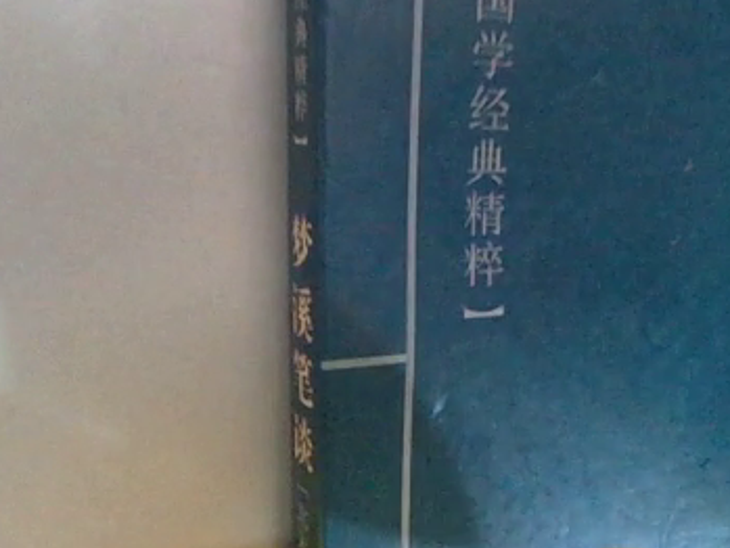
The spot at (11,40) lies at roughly 7.4 cm from the camera.
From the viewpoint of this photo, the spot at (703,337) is 9.7 cm away.
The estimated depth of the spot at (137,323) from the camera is 8.3 cm.
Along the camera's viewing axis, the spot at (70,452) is 8.3 cm out.
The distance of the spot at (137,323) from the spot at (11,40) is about 2.8 cm.
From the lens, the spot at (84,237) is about 8.0 cm away.
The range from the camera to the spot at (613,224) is 8.8 cm.
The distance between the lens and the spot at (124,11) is 7.7 cm.
